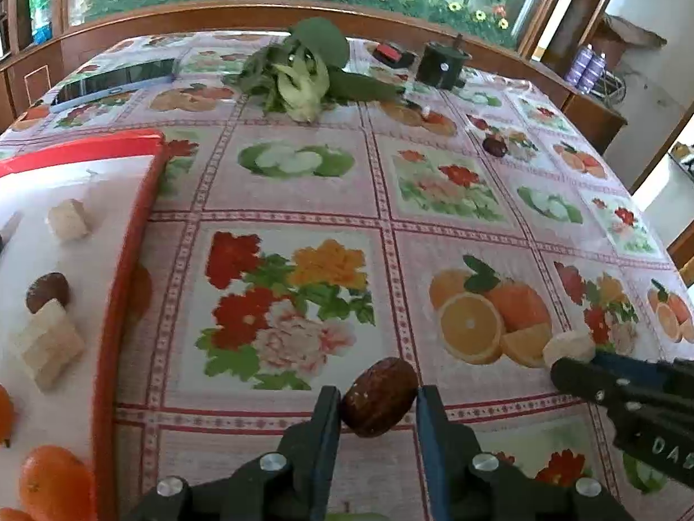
Question: Cropping steadily from the left border, which object starts losing pixels first: the small dark fruit near (380, 397) or the phone near (133, 77)?
Answer: The phone

Question: Does a band rising from the image's bottom edge touch the small dark fruit near (380, 397) before it touches the phone near (133, 77)?
Answer: Yes

Question: Which horizontal direction in the image must a gripper holding the phone near (133, 77) go to deliver it to the small dark fruit near (380, 397), left or right?
Answer: Right

Question: Starting at the camera, which would the arm touch after the shorter straight move, the small dark fruit near (380, 397) or the phone near (133, 77)?
Answer: The small dark fruit

